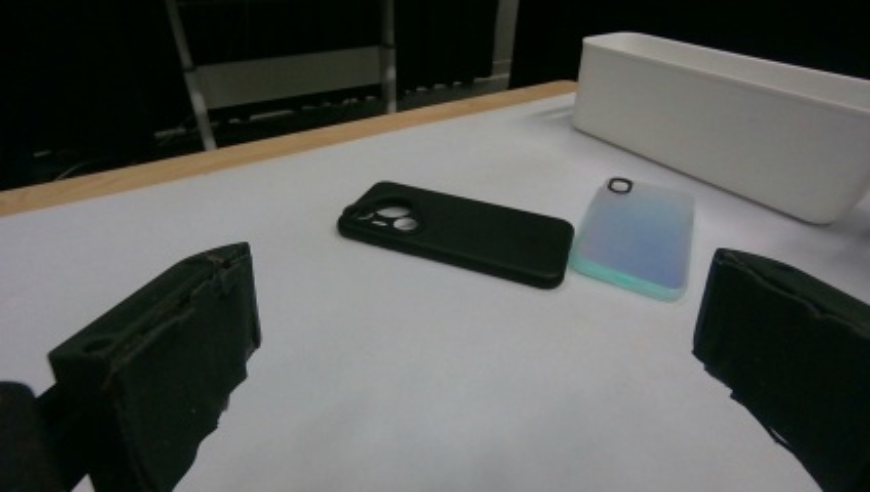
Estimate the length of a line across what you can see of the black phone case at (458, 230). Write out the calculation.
Real size: about 16.1 cm
Edge pixels: (352, 204), (567, 257)
Apparent size = sqrt((567 - 352)^2 + (257 - 204)^2) = 221 px
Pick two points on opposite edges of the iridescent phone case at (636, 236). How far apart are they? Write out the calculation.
Real size: about 7.8 cm
Edge pixels: (583, 221), (689, 251)
Apparent size = sqrt((689 - 583)^2 + (251 - 221)^2) = 110 px
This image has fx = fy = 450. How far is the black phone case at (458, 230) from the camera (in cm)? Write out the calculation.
Depth = focal length * real size / apparent size = 450 * 16.1 / 221 = 32.8 cm
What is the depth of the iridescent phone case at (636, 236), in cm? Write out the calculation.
Depth = focal length * real size / apparent size = 450 * 7.8 / 110 = 31.9 cm
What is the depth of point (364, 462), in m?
0.19
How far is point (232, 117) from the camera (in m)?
2.01
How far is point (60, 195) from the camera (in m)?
0.39
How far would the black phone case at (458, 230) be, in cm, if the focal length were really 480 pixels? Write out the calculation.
Depth = focal length * real size / apparent size = 480 * 16.1 / 221 = 35.0 cm
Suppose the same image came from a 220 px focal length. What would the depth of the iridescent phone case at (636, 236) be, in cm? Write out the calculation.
Depth = focal length * real size / apparent size = 220 * 7.8 / 110 = 15.6 cm
